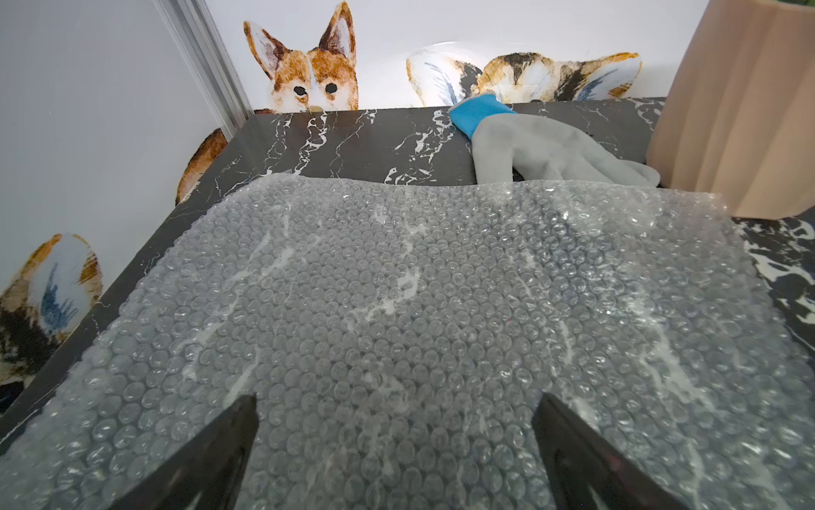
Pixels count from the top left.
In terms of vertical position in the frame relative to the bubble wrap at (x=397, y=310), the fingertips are further down.
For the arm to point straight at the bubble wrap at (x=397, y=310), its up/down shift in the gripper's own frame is 31 mm down.
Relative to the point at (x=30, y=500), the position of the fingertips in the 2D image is higher.
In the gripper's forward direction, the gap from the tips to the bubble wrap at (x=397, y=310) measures 88 mm.
